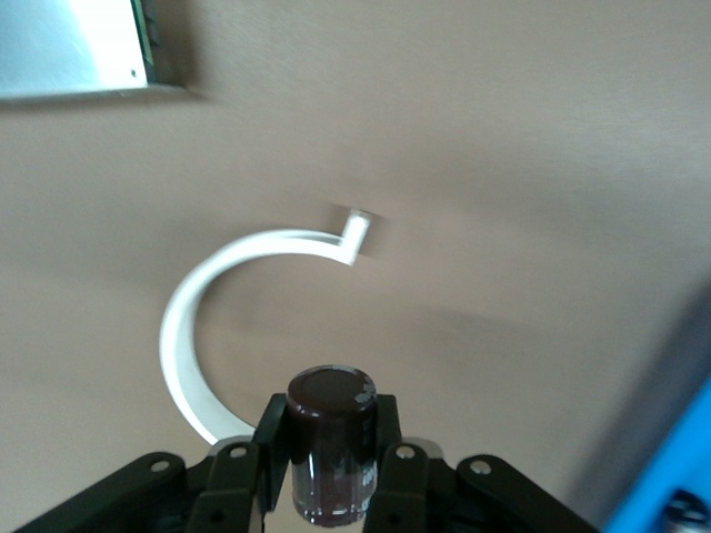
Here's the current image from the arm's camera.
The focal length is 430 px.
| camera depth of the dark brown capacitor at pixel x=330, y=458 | 5.4 inches. |
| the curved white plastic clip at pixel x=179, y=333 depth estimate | 10.1 inches. |
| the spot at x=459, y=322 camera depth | 10.2 inches. |
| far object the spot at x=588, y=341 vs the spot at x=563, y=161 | The spot at x=588, y=341. |
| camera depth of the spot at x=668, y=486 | 9.9 inches. |
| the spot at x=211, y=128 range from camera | 9.1 inches. |
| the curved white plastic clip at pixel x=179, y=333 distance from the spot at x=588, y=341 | 9.6 inches. |
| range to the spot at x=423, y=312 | 10.2 inches. |
